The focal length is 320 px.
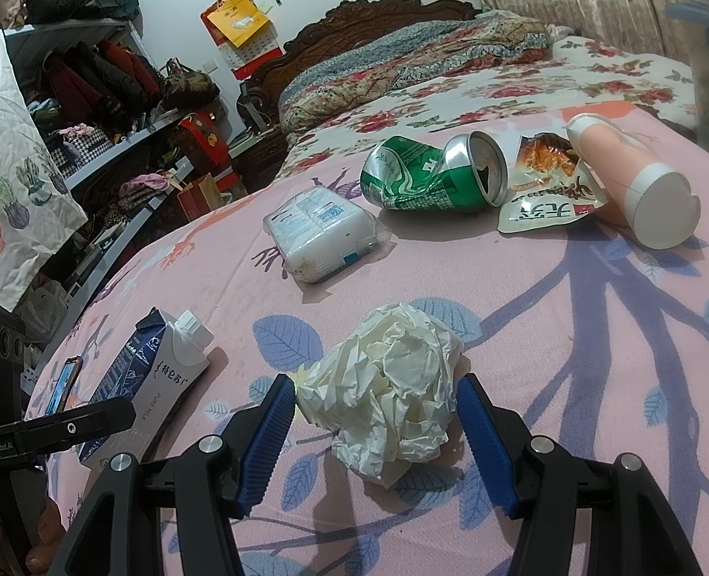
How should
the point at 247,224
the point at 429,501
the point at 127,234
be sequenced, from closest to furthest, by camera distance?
the point at 429,501 → the point at 247,224 → the point at 127,234

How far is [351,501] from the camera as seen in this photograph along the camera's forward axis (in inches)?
4.45

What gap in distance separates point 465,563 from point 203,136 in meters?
2.247

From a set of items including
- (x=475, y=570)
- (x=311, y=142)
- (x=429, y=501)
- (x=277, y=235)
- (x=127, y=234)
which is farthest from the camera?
(x=127, y=234)

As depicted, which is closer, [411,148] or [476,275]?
[476,275]

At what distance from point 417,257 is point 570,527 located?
181mm

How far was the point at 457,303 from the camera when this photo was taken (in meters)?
0.166

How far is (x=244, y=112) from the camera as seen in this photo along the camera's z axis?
197.1 centimetres

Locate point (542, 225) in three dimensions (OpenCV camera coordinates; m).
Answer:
(0.117, -0.041, 0.177)

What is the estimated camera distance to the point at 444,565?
8.0cm

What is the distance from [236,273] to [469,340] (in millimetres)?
234

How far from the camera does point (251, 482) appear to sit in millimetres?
69

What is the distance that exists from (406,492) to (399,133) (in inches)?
29.22

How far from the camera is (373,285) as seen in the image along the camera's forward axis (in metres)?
0.205

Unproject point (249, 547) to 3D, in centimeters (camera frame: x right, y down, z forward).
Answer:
(-5.2, 11.9, 10.9)

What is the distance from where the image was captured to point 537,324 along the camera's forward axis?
136mm

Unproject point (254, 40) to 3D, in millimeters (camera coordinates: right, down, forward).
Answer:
(-720, -1716, 1684)

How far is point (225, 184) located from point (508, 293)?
2043mm

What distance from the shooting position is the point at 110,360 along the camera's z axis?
1.000ft

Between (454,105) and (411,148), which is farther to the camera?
(454,105)

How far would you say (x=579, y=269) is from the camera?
14.6 centimetres

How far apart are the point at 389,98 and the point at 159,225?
124.4 cm
